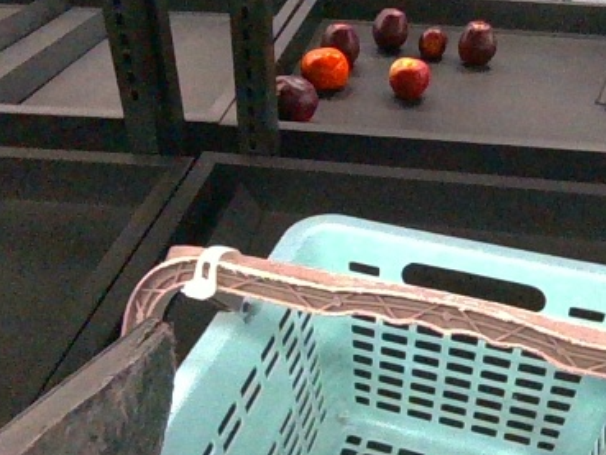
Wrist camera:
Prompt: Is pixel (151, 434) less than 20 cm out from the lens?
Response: yes

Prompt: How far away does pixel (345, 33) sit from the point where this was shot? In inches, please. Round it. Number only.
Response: 51

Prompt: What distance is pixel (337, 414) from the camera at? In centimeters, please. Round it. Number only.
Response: 58

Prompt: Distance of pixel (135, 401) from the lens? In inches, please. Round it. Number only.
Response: 3

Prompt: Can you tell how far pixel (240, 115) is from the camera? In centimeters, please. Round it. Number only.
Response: 85

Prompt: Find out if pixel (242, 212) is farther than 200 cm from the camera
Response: no

